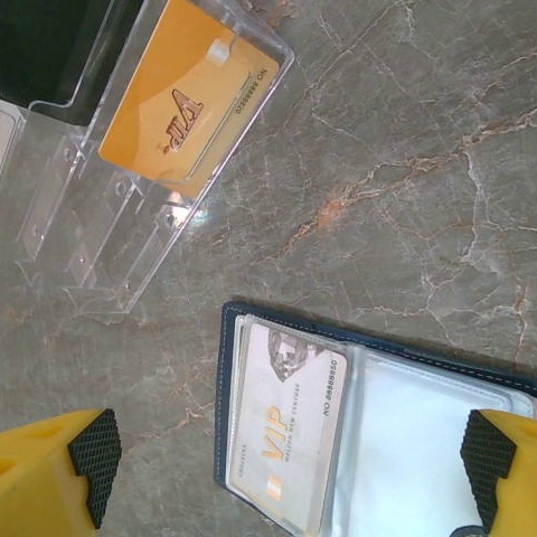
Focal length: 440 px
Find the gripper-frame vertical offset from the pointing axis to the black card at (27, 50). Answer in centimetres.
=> The gripper should go 7.4cm up.
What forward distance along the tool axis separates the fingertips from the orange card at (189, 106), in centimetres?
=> About 15.1cm, forward only.
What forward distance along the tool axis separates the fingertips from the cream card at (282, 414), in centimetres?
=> About 8.4cm, forward only.
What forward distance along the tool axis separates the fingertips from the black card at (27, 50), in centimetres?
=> About 15.2cm, forward only.
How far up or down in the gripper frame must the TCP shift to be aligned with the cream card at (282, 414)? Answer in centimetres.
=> Move the gripper 7.9cm down.
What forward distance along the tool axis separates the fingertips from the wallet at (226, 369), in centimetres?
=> About 11.5cm, forward only.
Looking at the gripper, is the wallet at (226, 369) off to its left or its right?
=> Easy: left.
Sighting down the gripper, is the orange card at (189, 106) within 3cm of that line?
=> no
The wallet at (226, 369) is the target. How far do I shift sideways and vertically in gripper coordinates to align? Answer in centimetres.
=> It's 3.3cm left and 7.8cm down in the gripper's frame.
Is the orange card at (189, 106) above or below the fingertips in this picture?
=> In the picture, the orange card at (189, 106) is above the fingertips.
